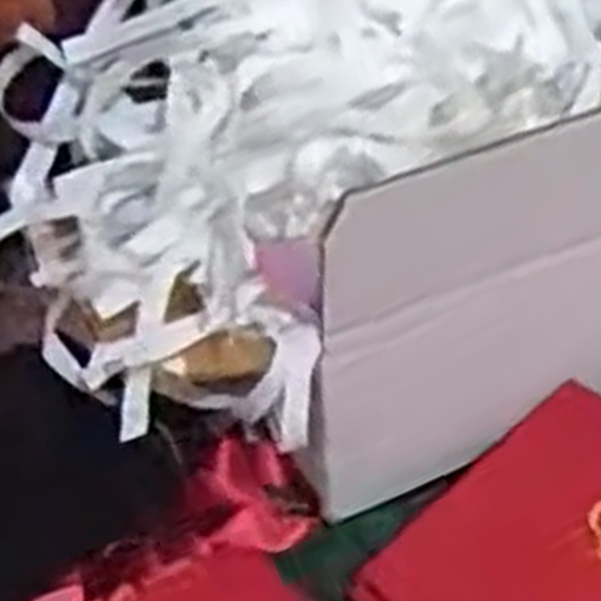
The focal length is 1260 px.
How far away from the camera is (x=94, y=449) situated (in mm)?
1164

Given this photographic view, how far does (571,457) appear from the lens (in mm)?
543

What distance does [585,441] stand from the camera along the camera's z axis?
54.5 cm

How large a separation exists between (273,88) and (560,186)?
11.9cm

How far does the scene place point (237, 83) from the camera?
46.9 centimetres

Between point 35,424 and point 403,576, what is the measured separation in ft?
2.128

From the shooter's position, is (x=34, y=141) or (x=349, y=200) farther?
(x=34, y=141)

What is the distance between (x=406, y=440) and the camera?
611mm

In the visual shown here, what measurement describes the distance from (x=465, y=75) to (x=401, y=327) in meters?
0.107

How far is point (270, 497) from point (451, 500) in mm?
83

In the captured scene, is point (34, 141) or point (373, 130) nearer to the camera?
point (373, 130)

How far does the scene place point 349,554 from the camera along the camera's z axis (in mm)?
541

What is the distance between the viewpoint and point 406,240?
1.587 ft

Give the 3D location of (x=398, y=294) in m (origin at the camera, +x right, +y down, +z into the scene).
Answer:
(0.039, -0.002, 0.502)

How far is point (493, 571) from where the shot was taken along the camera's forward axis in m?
0.519

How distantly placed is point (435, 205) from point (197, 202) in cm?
8.7

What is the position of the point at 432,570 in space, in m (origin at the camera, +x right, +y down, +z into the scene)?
(0.055, 0.114, 0.525)

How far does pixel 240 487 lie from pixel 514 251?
164 mm

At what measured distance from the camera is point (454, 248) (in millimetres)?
498

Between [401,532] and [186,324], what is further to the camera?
[401,532]

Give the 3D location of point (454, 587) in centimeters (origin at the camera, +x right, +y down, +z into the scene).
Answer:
(6.4, 12.0, 51.8)
